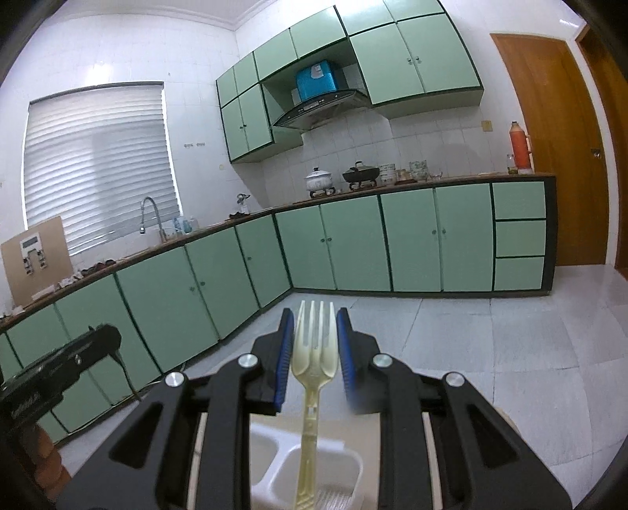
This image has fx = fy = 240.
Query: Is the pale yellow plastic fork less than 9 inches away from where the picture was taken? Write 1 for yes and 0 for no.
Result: 1
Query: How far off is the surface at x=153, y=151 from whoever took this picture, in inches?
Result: 61.9
